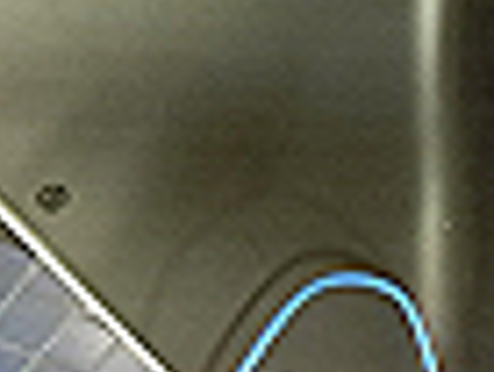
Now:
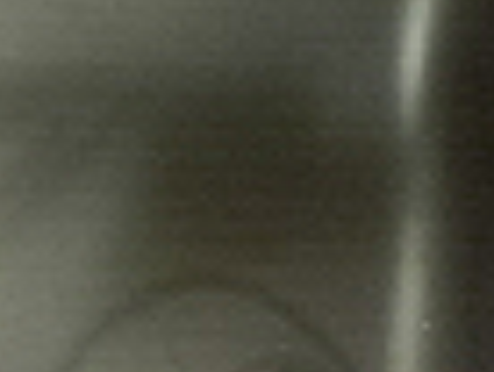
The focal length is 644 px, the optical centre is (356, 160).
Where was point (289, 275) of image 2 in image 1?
[336, 180]
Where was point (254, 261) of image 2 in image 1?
[309, 168]
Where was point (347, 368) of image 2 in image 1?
[382, 257]
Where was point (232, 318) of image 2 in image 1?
[294, 213]
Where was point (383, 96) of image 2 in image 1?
[405, 38]
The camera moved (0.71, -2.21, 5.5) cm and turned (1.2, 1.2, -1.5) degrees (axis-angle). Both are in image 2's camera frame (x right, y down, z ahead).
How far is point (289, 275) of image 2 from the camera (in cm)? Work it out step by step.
In image 1: (336, 180)
Lens distortion: small
Corrected for the turn = (336, 180) rotated by (-1.2, -1.2, 1.5) degrees = (322, 193)
Disparity in y = 193 - 275 = -82 px
Pixels from centre = 193 - 160 = 33 px
Depth = (focal length · move down - pixels from centre · move ahead) / disparity = (644 · (-2.21) - 33 · 5.5) / (-82) = (-1423.24 - 181.5) / (-82) = -1604.74 / (-82) = 19.6 cm
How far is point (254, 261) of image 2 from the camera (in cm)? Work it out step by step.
In image 1: (309, 168)
Lens distortion: small
Corrected for the turn = (309, 168) rotated by (-1.2, -1.2, 1.5) degrees = (295, 180)
Disparity in y = 180 - 261 = -81 px
Pixels from centre = 180 - 160 = 20 px
Depth = (focal length · move down - pixels from centre · move ahead) / disparity = (644 · (-2.21) - 20 · 5.5) / (-81) = (-1423.24 - 110) / (-81) = -1533.24 / (-81) = 18.9 cm
